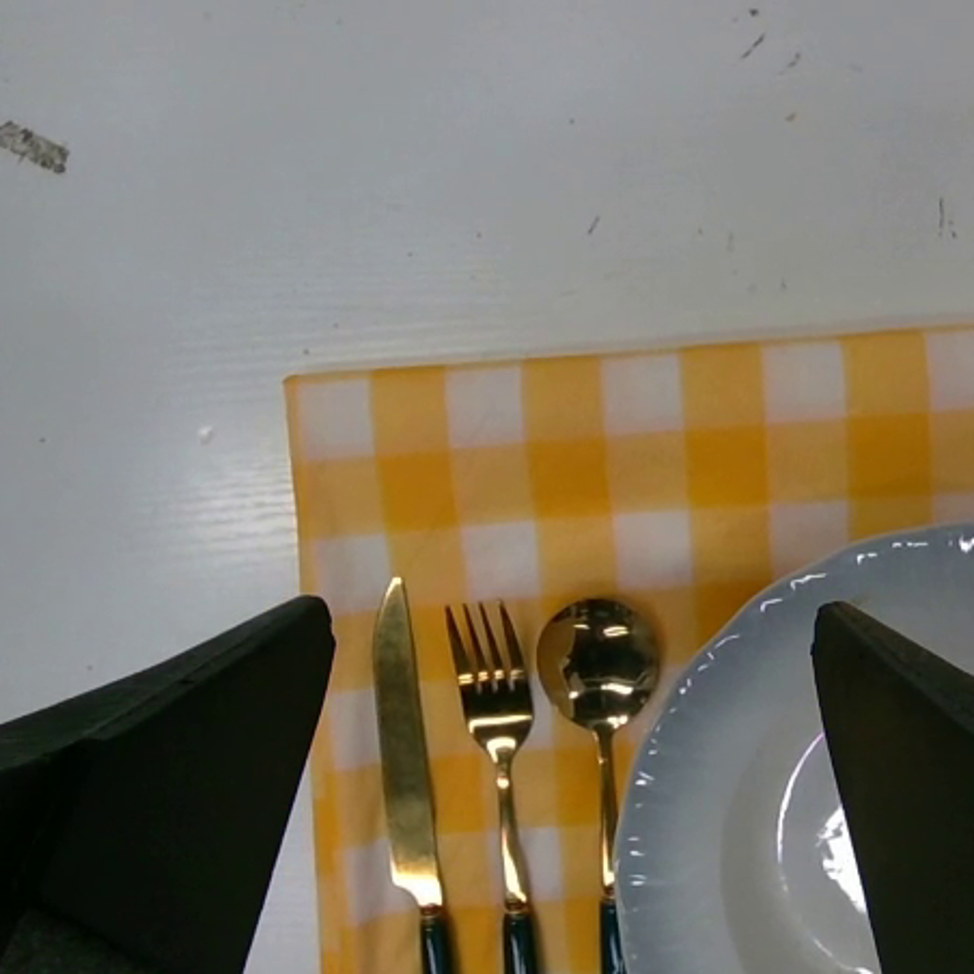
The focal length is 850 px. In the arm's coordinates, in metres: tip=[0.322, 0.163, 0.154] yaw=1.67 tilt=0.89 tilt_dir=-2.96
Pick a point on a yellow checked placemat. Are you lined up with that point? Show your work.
Yellow checked placemat: at (664, 479)
Going straight down, the gripper lands at: (625, 574)
Error right in the image ≈ 0.013 m
Error up in the image ≈ 0.031 m
Image right, in the arm's axes = (cos(yaw), sin(yaw)) = (cos(1.67), sin(1.67)) = (-0.099, 0.995)
Image up, in the arm's axes = (-sin(yaw), cos(yaw)) = (-0.995, -0.099)
Move = error right × image right + error up × image up = 0.013 × (-0.099, 0.995) + 0.031 × (-0.995, -0.099) = (-0.032, 0.010) m
New position = tip + move = (0.322, 0.163) + (-0.032, 0.010) = (0.290, 0.173) m
Distance to move = √((-0.032)² + 0.010²) = 0.034 m
Lined up (within 0.02 m)? 0.034 ≥ 0.02, so no
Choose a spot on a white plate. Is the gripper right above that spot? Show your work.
White plate: at (742, 899)
Going straight down, the gripper lands at: (625, 574)
Error right in the image ≈ 0.038 m
Error up in the image ≈ -0.099 m
Image right, in the arm's axes = (cos(yaw), sin(yaw)) = (cos(1.67), sin(1.67)) = (-0.099, 0.995)
Image up, in the arm's axes = (-sin(yaw), cos(yaw)) = (-0.995, -0.099)
Move = error right × image right + error up × image up = 0.038 × (-0.099, 0.995) + (-0.099) × (-0.995, -0.099) = (0.095, 0.048) m
New position = tip + move = (0.322, 0.163) + (0.095, 0.048) = (0.417, 0.211) m
Distance to move = √(0.095² + 0.048²) = 0.106 m
Lined up (within 0.02 m)? 0.106 ≥ 0.02, so no
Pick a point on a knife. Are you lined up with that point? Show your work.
Knife: at (406, 785)
Going straight down, the gripper lands at: (625, 574)
Error right in the image ≈ -0.073 m
Error up in the image ≈ -0.072 m
Image right, in the arm's axes = (cos(yaw), sin(yaw)) = (cos(1.67), sin(1.67)) = (-0.099, 0.995)
Image up, in the arm's axes = (-sin(yaw), cos(yaw)) = (-0.995, -0.099)
Move = error right × image right + error up × image up = -0.073 × (-0.099, 0.995) + (-0.072) × (-0.995, -0.099) = (0.079, -0.066) m
New position = tip + move = (0.322, 0.163) + (0.079, -0.066) = (0.401, 0.097) m
Distance to move = √(0.079² + (-0.066)²) = 0.103 m
Lined up (within 0.02 m)? 0.103 ≥ 0.02, so no
